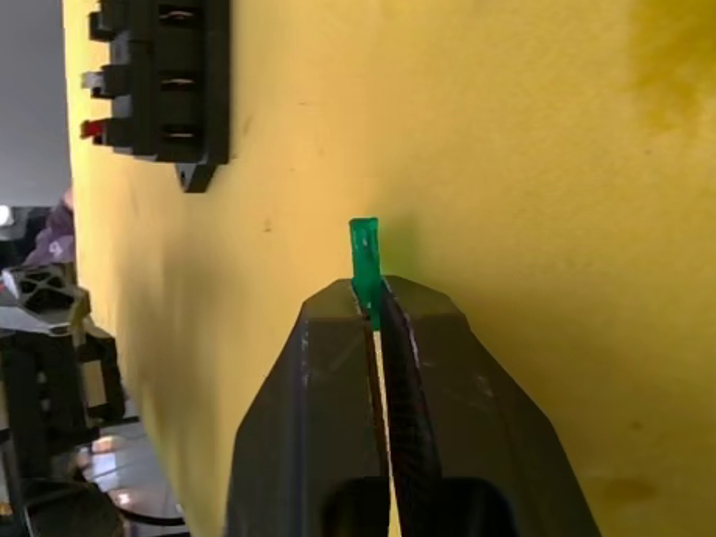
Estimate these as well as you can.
how far away is pixel (x=665, y=276) from the camera in this shot
Answer in centimeters.
6.6 centimeters
how far past pixel (x=707, y=427) is the red fuse near (x=92, y=131), depth-wise
Answer in centimeters.
10.7 centimeters
I'd like to know the distance between the red fuse near (x=92, y=131) and pixel (x=691, y=120). Answer in centimeters.
15.8 centimeters
the depth at pixel (x=618, y=449) in centimeters?
7.4 centimeters
